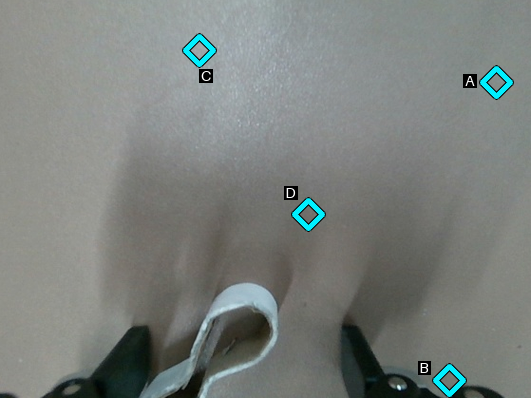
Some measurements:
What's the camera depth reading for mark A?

13.4 cm

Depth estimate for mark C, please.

13.4 cm

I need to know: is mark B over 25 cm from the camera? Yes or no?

no

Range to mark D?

14.1 cm

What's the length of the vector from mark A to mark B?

11.8 cm

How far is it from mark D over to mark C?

7.3 cm

